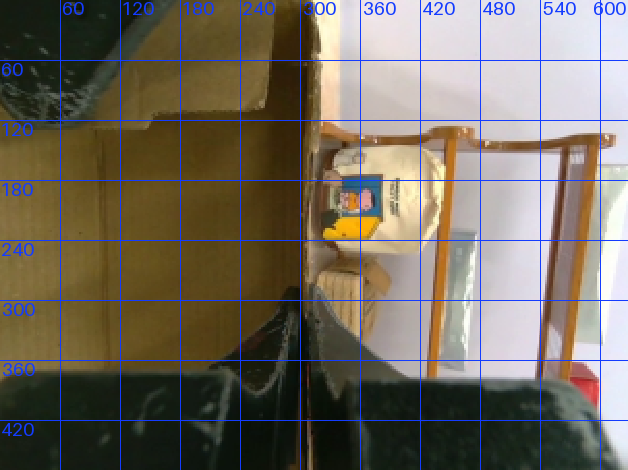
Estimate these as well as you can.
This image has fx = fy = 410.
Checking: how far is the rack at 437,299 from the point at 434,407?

The segment joining the rack at 437,299 and the point at 434,407 has a length of 0.399 meters.

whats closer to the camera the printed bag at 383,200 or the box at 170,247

Depth-wise, of the printed bag at 383,200 and the box at 170,247, the nearer is the box.

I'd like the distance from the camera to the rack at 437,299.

From the viewpoint of this photo, the rack at 437,299 is 0.411 meters away.

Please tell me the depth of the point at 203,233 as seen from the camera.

The camera is separated from the point at 203,233 by 0.172 meters.

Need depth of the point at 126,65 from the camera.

From where the picture was taken, the point at 126,65 is about 0.094 meters away.

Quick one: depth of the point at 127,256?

From the lens, the point at 127,256 is about 0.173 meters away.

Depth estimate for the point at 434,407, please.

Measured from the camera, the point at 434,407 is 0.032 meters away.

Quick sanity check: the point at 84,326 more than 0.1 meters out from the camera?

yep

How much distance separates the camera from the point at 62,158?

From the viewpoint of this photo, the point at 62,158 is 0.155 meters away.

